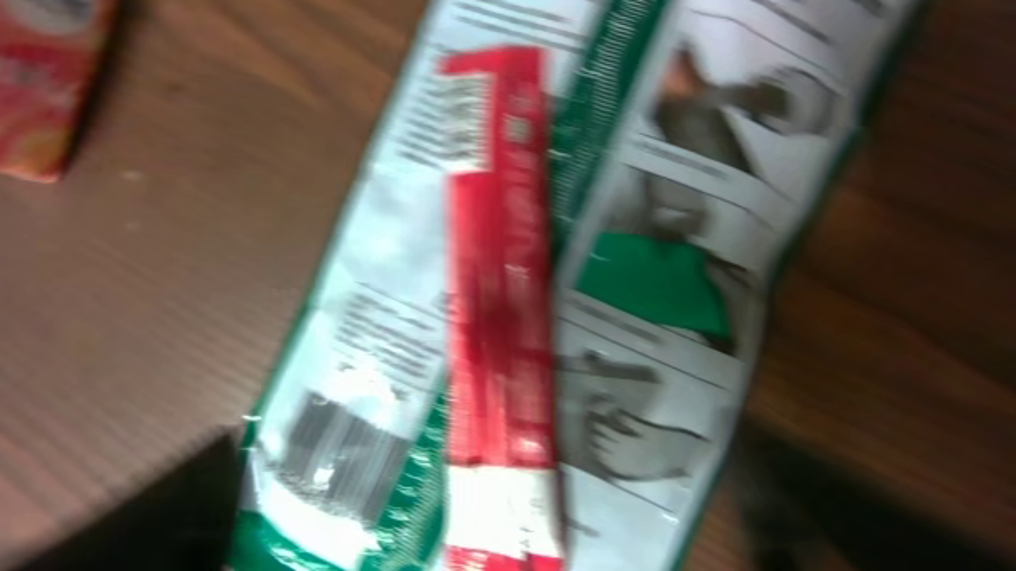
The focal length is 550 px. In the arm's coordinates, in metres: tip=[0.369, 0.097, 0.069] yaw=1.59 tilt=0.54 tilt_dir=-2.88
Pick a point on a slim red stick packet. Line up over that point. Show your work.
Slim red stick packet: pixel (504, 531)
Going straight down, the gripper lands at: (501, 409)
Gap right in the image ≈ 0.000 m
Gap up in the image ≈ -0.036 m
Image right, in the arm's axes = (cos(yaw), sin(yaw)) = (cos(1.59), sin(1.59)) = (-0.019, 1.000)
Image up, in the arm's axes = (-sin(yaw), cos(yaw)) = (-1.000, -0.019)
Move = gap right × image right + gap up × image up = 0.000 × (-0.019, 1.000) + (-0.036) × (-1.000, -0.019) = (0.036, 0.001) m
Target = tip + move = (0.369, 0.097) + (0.036, 0.001) = (0.405, 0.098) m
Length of the move = √(0.036² + 0.001²) = 0.036 m
Already lined up (within 0.02 m)? 0.036 ≥ 0.02, so no
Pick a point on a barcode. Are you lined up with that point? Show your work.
Barcode: pixel (467, 118)
Going straight down, the gripper lands at: (501, 409)
Gap right in the image ≈ -0.010 m
Gap up in the image ≈ 0.083 m
Image right, in the arm's axes = (cos(yaw), sin(yaw)) = (cos(1.59), sin(1.59)) = (-0.019, 1.000)
Image up, in the arm's axes = (-sin(yaw), cos(yaw)) = (-1.000, -0.019)
Move = gap right × image right + gap up × image up = -0.010 × (-0.019, 1.000) + 0.083 × (-1.000, -0.019) = (-0.083, -0.012) m
Target = tip + move = (0.369, 0.097) + (-0.083, -0.012) = (0.286, 0.085) m
Length of the move = √((-0.083)² + (-0.012)²) = 0.084 m
Lined up (within 0.02 m)? 0.084 ≥ 0.02, so no
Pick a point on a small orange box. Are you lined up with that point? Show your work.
Small orange box: pixel (26, 14)
Going straight down, the gripper lands at: (501, 409)
Gap right in the image ≈ -0.146 m
Gap up in the image ≈ 0.118 m
Image right, in the arm's axes = (cos(yaw), sin(yaw)) = (cos(1.59), sin(1.59)) = (-0.019, 1.000)
Image up, in the arm's axes = (-sin(yaw), cos(yaw)) = (-1.000, -0.019)
Move = gap right × image right + gap up × image up = -0.146 × (-0.019, 1.000) + 0.118 × (-1.000, -0.019) = (-0.115, -0.148) m
Target = tip + move = (0.369, 0.097) + (-0.115, -0.148) = (0.254, -0.051) m
Length of the move = √((-0.115)² + (-0.148)²) = 0.187 m
Lined up (within 0.02 m)? 0.187 ≥ 0.02, so no
